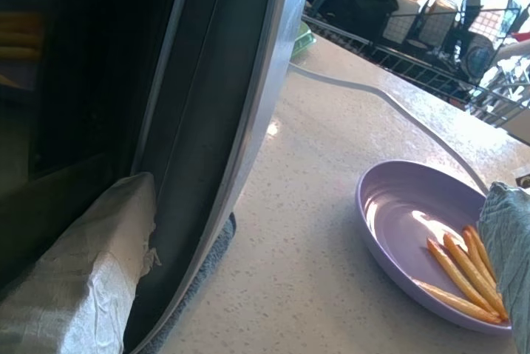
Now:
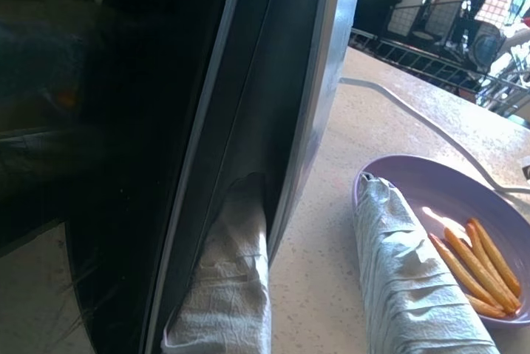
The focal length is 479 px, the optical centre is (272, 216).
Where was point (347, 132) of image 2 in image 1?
[347, 136]
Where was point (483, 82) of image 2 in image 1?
[473, 93]
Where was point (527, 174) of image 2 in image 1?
[520, 185]
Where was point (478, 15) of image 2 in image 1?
[472, 27]
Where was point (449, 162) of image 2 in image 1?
[446, 170]
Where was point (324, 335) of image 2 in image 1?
[328, 335]
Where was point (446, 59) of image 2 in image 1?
[438, 68]
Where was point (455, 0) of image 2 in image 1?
[450, 11]
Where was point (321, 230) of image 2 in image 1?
[324, 231]
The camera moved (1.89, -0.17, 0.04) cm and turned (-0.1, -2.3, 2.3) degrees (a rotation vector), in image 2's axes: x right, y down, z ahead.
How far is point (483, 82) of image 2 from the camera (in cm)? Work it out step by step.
Match in image 1: (473, 93)
Lens distortion: small
With the camera's turn undone = (473, 93) rotated by (0.1, 2.3, -2.3) degrees = (491, 81)
Shift in x = 491 - 483 = 8 px, too small to triangulate
Depth: about 114.8 cm
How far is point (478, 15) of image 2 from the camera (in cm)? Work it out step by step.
Match in image 1: (472, 27)
Lens distortion: small
With the camera's turn undone = (472, 27) rotated by (0.1, 2.3, -2.3) degrees = (487, 14)
Shift in x = 487 - 478 = 9 px, too small to triangulate
Depth: about 105.7 cm
